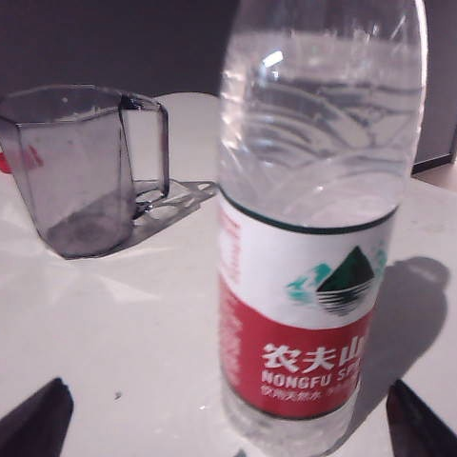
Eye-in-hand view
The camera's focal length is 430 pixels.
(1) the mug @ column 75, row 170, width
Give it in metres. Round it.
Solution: 0.11
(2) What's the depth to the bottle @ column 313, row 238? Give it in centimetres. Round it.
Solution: 13
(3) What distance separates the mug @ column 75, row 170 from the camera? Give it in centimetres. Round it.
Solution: 27
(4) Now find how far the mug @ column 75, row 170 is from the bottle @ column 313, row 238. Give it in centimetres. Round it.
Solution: 20
